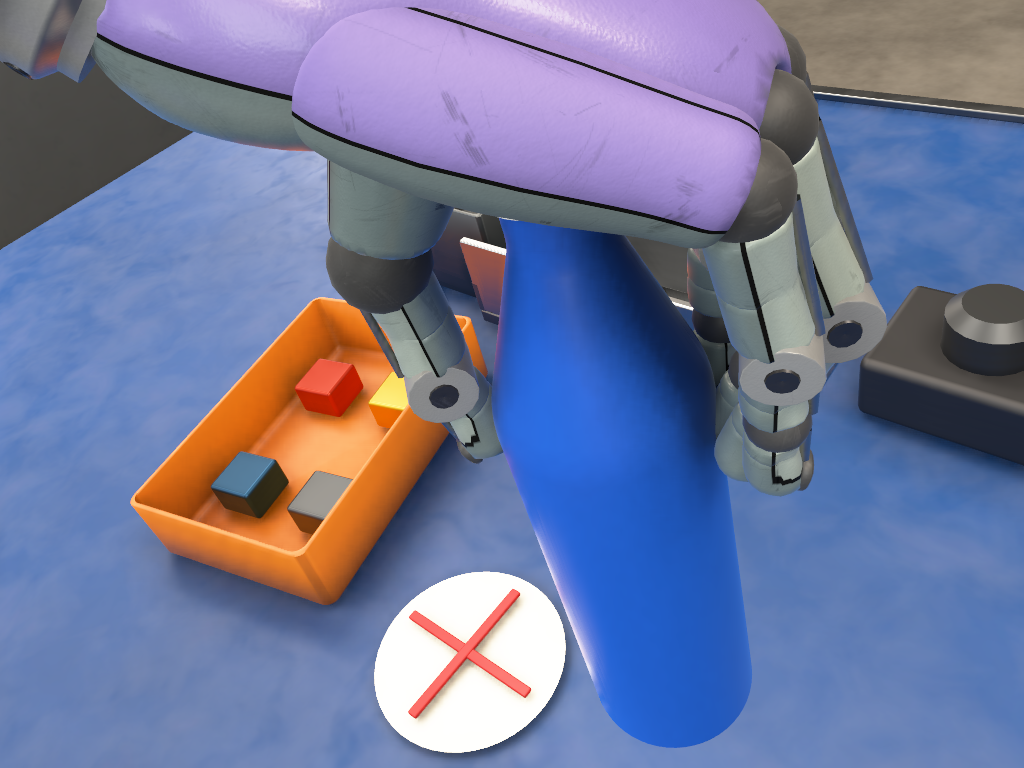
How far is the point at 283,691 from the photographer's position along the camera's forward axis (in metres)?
0.499

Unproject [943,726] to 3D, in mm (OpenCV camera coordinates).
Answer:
(202, 160, 405)

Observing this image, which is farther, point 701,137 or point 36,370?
point 36,370

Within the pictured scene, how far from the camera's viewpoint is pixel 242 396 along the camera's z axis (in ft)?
2.096

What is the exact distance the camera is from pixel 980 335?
0.480m

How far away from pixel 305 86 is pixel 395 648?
0.434 meters

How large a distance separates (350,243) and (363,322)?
0.523m

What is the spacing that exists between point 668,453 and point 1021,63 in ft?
8.839

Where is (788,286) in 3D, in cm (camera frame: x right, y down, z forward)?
(4.2, -1.5, 13.1)

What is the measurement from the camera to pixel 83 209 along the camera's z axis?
106.0 cm

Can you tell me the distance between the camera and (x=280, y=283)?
2.720ft

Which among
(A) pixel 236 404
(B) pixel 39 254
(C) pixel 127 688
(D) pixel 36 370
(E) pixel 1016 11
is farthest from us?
(E) pixel 1016 11

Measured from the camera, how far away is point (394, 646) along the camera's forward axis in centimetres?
49.9

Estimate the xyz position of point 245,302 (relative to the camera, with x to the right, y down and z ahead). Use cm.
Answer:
(-25.2, -7.7, 81.8)

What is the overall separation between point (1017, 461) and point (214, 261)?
2.408 feet

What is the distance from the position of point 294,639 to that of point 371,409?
0.173 meters

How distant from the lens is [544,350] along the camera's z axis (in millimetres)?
179

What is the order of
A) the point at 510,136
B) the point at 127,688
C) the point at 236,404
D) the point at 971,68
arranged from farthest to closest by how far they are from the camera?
the point at 971,68 → the point at 236,404 → the point at 127,688 → the point at 510,136

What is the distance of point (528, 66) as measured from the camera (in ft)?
0.360

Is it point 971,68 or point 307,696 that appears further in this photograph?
point 971,68

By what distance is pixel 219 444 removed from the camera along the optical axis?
24.64 inches

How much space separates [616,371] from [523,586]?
0.352 meters

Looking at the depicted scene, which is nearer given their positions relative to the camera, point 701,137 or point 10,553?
point 701,137
